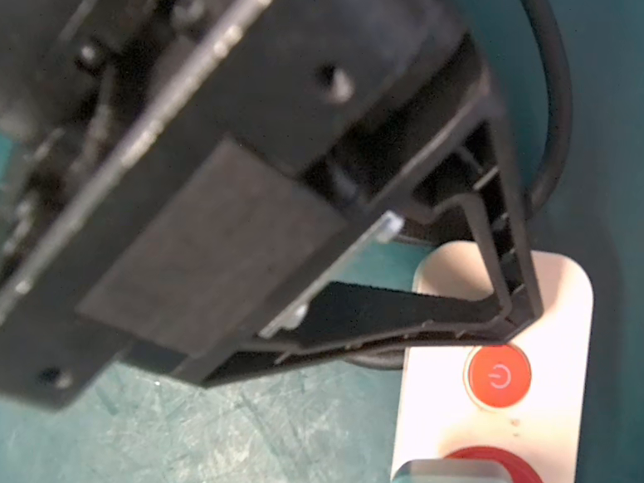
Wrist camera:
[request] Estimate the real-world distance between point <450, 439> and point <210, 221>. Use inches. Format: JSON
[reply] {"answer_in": 3.8}
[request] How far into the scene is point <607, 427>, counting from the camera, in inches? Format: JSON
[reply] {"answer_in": 6.2}
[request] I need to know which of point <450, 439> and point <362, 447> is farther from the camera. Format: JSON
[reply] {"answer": "point <362, 447>"}
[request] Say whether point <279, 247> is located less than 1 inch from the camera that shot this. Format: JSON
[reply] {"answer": false}
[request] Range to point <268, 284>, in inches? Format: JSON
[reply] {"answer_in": 3.5}
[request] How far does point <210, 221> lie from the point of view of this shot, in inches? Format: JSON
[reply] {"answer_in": 3.1}
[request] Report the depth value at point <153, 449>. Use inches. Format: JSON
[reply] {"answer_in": 7.2}
